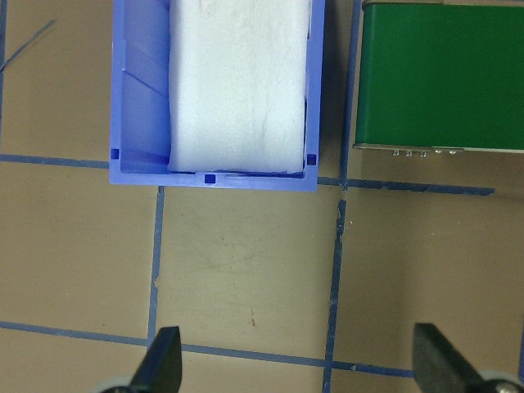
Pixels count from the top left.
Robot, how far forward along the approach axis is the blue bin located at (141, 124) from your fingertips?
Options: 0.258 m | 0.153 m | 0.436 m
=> 0.258 m
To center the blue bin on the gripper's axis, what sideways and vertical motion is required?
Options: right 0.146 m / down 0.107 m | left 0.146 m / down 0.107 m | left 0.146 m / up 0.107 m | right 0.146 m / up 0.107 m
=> left 0.146 m / up 0.107 m
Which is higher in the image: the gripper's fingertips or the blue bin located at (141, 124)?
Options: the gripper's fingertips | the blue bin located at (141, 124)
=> the blue bin located at (141, 124)
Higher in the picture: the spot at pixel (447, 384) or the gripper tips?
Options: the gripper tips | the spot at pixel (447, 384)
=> the gripper tips
